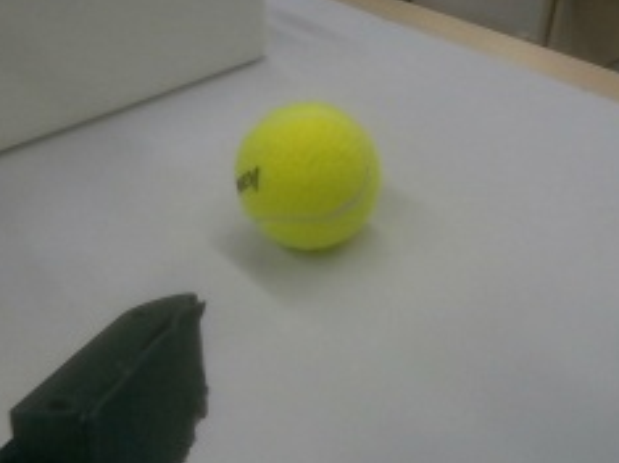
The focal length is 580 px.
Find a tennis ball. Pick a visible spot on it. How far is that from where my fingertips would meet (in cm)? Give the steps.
Where the fingertips would meet: pixel (415, 319), depth ≈ 11.2 cm
Tennis ball: pixel (306, 161), depth ≈ 23.8 cm
Forward = object depth − fingertip depth = 23.8 − 11.2 = 12.6 cm
Right of the fingertips ≈ -3.5 cm
Down from the fingertips ≈ -5.8 cm
Total distance = √(forward² + right² + down²) = √(12.6² + (-3.5)² + (-5.8)²) = 14.3 cm
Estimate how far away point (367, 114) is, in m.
0.38
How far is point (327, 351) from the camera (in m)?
0.24
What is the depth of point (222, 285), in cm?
26.6
